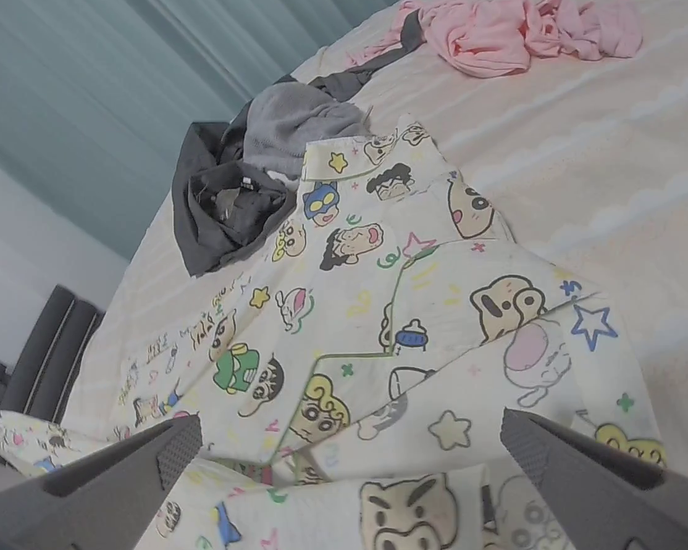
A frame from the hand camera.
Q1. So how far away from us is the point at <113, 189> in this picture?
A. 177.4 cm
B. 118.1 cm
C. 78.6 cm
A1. A. 177.4 cm

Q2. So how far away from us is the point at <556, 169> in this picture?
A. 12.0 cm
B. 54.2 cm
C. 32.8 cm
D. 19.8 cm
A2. D. 19.8 cm

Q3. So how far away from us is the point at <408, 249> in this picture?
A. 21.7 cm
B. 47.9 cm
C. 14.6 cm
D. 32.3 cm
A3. A. 21.7 cm

